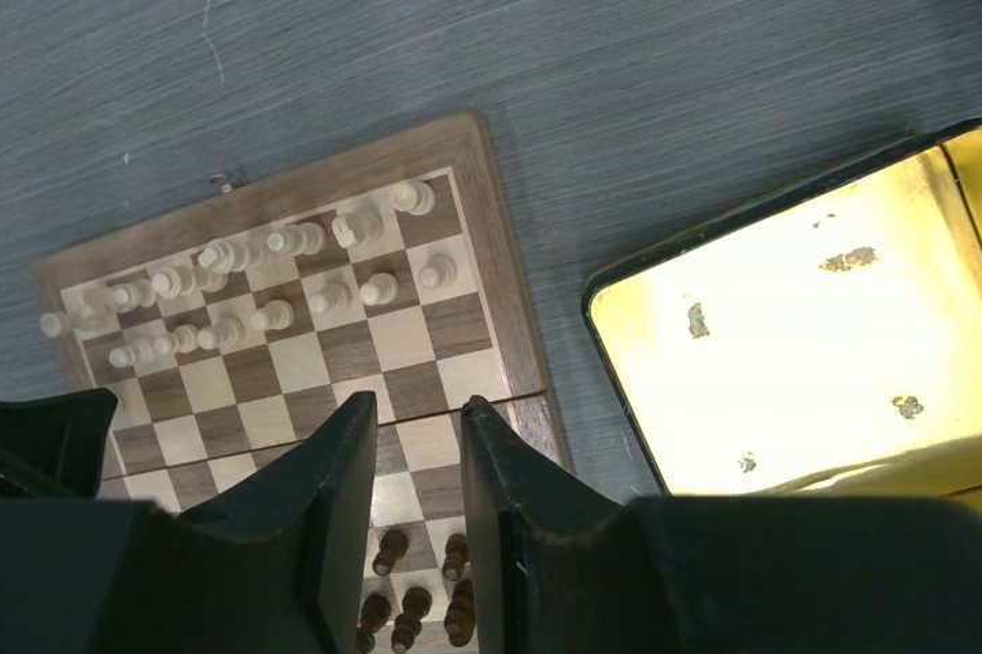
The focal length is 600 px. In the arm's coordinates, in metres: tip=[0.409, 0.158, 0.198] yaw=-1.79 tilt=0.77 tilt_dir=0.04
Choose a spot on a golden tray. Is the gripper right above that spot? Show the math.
Golden tray: at (803, 329)
Spot straight below the gripper: (494, 330)
Offset right in the picture ≈ 0.148 m
Offset up in the picture ≈ 0.002 m
Picture right, in the arm's axes = (cos(yaw), sin(yaw)) = (cos(-1.79), sin(-1.79)) = (-0.217, -0.976)
Picture up, in the arm's axes = (-sin(yaw), cos(yaw)) = (0.976, -0.217)
Move = offset right * picture right + offset up * picture up = 0.148 * (-0.217, -0.976) + 0.002 * (0.976, -0.217) = (-0.030, -0.145) m
Target = tip + move = (0.409, 0.158) + (-0.030, -0.145) = (0.379, 0.013) m
Distance to move = sqrt((-0.030)^2 + (-0.145)^2) = 0.148 m
Lined up (within 0.02 m)? 0.148 >= 0.02, so no
